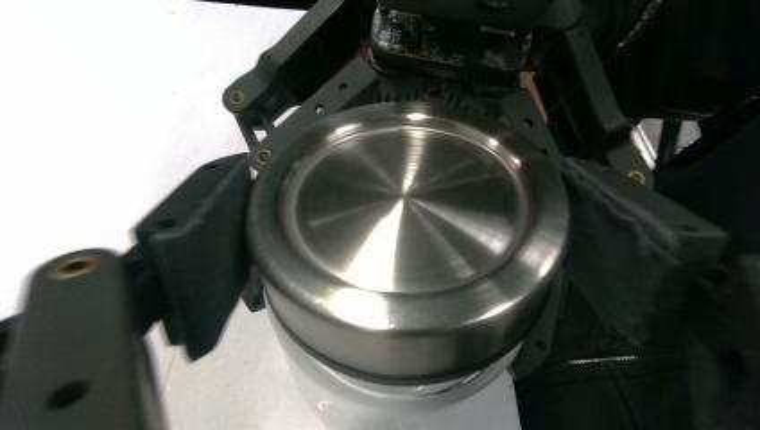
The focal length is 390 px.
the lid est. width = 6 cm
